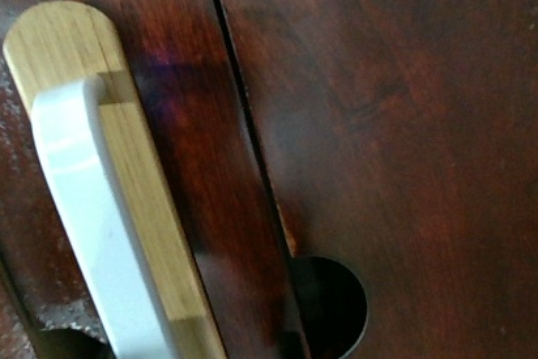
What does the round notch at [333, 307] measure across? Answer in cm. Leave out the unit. 2.1
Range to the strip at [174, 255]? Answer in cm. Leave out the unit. 14.6
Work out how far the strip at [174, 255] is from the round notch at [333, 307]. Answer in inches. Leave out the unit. 2.1
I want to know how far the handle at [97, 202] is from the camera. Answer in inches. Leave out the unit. 4.3
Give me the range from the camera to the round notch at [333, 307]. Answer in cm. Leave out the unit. 16.0
